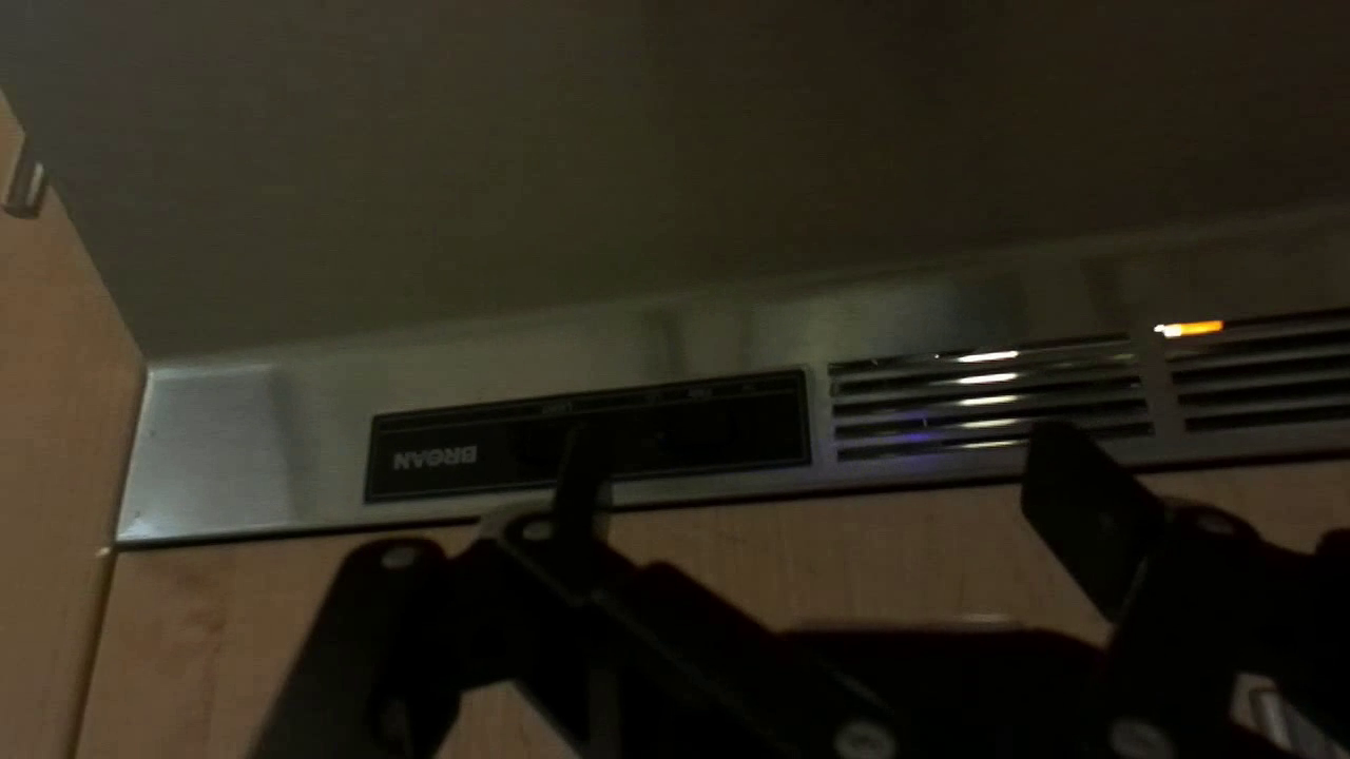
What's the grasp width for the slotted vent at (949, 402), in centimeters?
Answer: 2.7
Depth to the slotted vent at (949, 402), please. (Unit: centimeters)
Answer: 21.5
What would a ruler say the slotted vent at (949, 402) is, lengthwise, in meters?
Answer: 0.080
